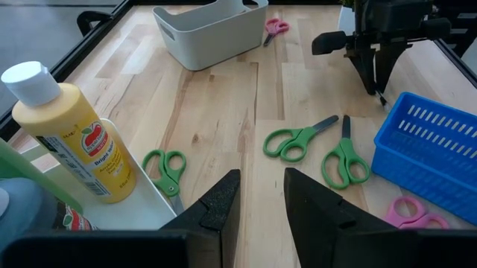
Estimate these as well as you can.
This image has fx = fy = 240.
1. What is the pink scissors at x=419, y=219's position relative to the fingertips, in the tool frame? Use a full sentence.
Shift 0.180 metres to the right, 0.115 metres down and 0.112 metres forward.
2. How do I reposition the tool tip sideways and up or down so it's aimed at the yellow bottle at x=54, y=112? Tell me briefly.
It needs 0.150 metres to the left and 0.011 metres up.
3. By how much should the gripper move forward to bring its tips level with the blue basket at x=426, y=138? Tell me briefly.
0.200 metres along the approach axis.
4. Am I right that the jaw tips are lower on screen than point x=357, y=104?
Yes.
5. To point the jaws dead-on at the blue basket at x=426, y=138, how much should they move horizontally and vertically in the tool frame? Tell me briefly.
Go 0.235 metres to the right and 0.055 metres down.
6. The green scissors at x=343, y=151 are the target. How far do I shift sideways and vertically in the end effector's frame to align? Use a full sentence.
The gripper should go 0.124 metres to the right and 0.070 metres down.
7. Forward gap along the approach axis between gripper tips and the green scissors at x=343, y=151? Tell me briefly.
0.191 metres ahead.
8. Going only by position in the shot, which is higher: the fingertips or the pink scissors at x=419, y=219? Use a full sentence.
The fingertips are higher in the shot.
